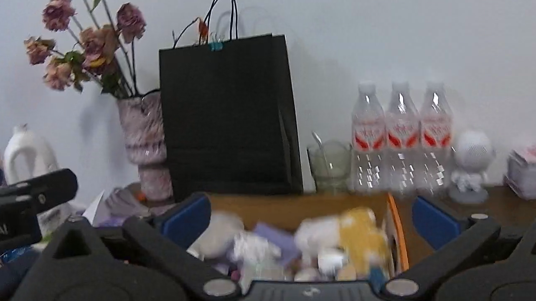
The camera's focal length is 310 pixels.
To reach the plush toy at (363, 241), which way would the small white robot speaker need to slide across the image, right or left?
left
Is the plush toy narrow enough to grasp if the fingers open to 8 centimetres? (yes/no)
Yes.
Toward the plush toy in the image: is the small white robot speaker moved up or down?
down
